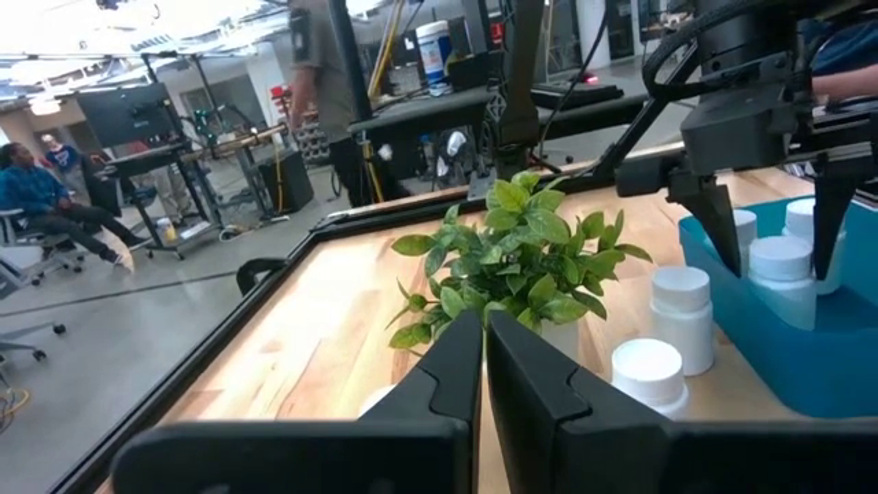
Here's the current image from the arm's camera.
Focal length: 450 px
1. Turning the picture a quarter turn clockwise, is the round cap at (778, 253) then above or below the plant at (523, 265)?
Below.
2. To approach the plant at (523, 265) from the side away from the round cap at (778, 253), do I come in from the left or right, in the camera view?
Left.
